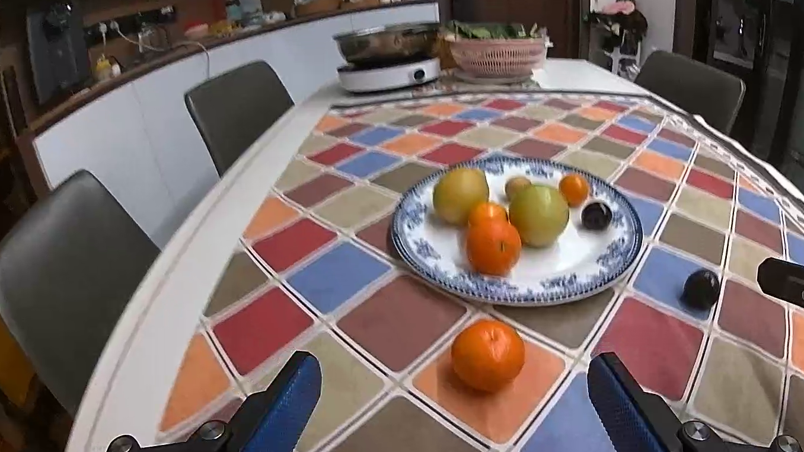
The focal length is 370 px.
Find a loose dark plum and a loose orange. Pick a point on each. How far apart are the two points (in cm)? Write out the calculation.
Loose dark plum: pixel (702, 288), depth ≈ 22.0 cm
Loose orange: pixel (488, 355), depth ≈ 18.1 cm
Difference in the image plane ≈ 16.5 cm
Depth difference = 22.0 - 18.1 = 3.9 cm
Straight-line distance = √(difference in the image plane² + depth difference²) = √(16.5² + 3.9²) = 17.0 cm
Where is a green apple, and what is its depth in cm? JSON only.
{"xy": [539, 216], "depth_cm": 26.6}
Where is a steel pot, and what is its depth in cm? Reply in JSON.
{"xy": [387, 43], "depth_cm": 67.7}
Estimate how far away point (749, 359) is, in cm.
18.7
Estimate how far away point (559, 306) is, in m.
0.243
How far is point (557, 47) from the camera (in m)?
2.128
